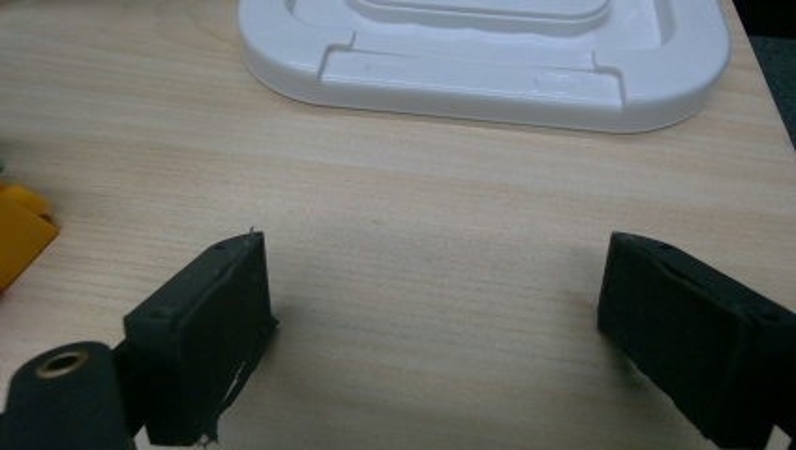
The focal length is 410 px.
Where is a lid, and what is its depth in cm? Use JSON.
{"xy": [489, 57], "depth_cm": 13.9}
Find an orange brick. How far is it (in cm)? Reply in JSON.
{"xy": [19, 233], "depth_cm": 10.3}
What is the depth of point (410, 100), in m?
0.13
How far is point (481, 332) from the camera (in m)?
0.10
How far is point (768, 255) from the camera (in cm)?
10.8
